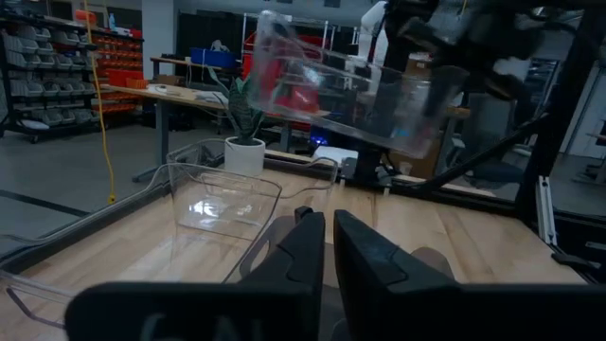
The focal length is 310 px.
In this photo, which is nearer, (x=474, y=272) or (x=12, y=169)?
(x=474, y=272)

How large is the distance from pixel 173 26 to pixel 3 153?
2494mm

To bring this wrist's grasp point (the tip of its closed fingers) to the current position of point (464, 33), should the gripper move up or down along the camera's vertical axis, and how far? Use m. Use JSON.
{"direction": "up", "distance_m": 0.191}

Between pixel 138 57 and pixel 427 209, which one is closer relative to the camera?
pixel 427 209

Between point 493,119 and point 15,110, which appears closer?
point 493,119

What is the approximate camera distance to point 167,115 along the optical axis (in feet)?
9.14

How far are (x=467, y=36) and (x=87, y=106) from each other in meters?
4.53

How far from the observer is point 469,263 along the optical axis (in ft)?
1.58

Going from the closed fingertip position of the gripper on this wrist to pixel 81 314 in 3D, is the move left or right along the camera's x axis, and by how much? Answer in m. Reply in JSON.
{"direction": "left", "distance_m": 0.035}

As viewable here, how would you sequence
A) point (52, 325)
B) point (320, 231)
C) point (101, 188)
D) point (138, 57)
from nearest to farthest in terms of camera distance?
1. point (320, 231)
2. point (52, 325)
3. point (101, 188)
4. point (138, 57)

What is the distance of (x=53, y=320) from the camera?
0.27m

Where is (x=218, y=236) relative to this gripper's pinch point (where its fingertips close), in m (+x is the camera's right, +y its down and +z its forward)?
(-0.133, 0.069, 0.322)

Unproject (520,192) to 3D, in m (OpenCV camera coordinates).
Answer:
(0.486, 0.043, 0.687)

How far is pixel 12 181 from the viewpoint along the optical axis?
2403mm

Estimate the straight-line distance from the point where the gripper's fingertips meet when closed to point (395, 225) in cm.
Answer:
49.9

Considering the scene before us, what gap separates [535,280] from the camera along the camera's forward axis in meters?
0.46

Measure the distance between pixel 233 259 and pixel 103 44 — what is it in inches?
171.88

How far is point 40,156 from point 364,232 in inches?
150.42

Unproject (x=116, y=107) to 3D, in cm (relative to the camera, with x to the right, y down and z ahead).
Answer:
(-238.9, -83.8, 385.2)

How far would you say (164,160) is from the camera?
295.6 centimetres

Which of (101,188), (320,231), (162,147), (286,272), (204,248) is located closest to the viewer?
(286,272)

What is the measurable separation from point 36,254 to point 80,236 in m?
0.05

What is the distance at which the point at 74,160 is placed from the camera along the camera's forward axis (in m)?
2.94

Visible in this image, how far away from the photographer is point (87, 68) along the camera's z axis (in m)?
3.67

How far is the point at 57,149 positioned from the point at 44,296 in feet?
12.11

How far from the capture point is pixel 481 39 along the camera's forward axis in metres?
0.36

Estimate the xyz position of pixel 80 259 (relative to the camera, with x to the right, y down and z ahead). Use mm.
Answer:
(-259, 98, 350)
